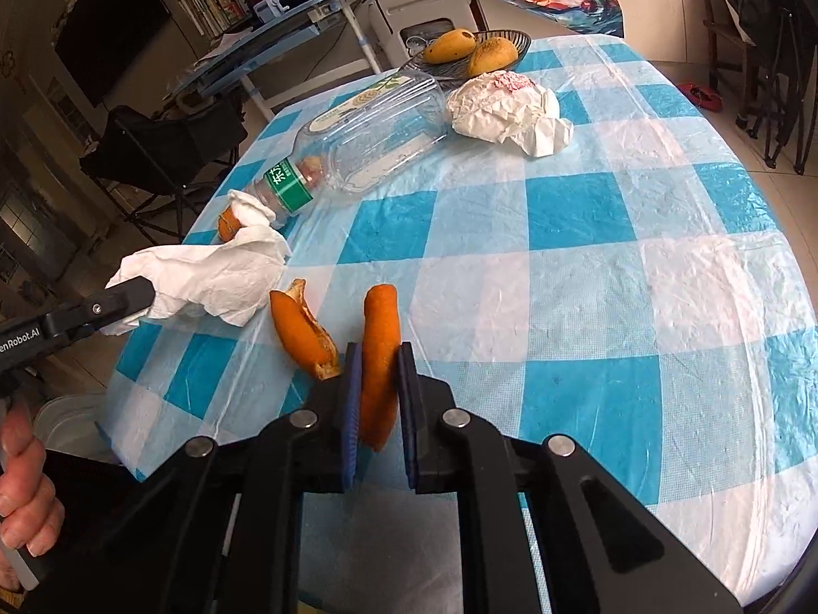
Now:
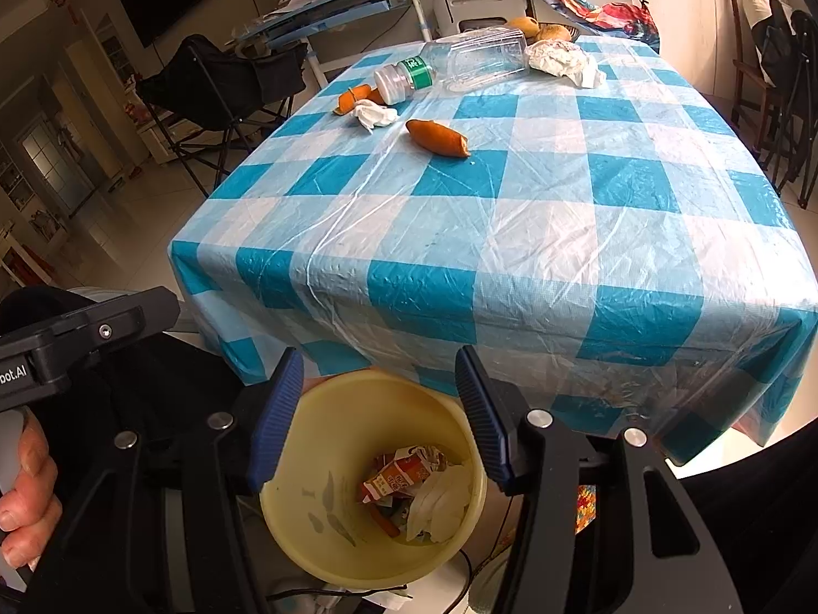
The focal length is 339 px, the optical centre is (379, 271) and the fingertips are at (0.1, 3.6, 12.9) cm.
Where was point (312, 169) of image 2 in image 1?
[185, 359]
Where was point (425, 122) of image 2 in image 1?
[284, 301]
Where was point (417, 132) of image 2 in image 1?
[276, 318]
